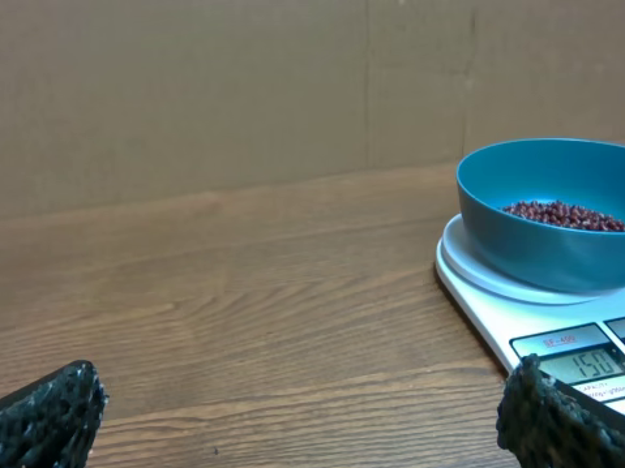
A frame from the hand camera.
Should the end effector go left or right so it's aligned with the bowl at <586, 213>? right
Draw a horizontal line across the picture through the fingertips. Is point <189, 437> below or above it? below
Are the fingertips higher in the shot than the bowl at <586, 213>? no
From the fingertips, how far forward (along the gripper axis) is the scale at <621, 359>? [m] 0.138 metres
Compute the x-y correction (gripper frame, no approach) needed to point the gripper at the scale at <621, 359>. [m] right by 0.202 metres, then down by 0.119 metres
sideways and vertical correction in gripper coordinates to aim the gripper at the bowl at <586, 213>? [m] right by 0.238 metres, then down by 0.069 metres
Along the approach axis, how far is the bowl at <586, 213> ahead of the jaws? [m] 0.263 metres
